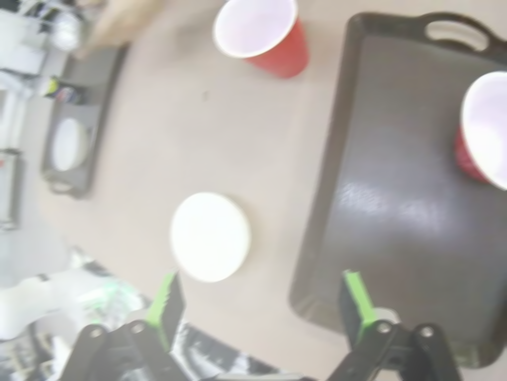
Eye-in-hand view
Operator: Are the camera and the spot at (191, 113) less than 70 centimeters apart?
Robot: Yes
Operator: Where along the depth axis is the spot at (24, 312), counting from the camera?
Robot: Around 49.7 centimeters
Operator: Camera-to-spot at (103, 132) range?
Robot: Around 52.4 centimeters
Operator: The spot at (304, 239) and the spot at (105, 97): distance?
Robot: Around 47.7 centimeters
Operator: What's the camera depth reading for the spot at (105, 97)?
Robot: Around 50.5 centimeters
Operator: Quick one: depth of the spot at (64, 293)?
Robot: Around 62.5 centimeters
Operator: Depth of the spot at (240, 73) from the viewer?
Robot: Around 38.9 centimeters
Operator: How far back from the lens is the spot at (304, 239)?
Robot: Around 31.5 centimeters
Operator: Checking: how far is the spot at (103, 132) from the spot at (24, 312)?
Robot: Around 48.7 centimeters
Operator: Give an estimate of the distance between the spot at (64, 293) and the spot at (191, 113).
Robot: Around 60.6 centimeters
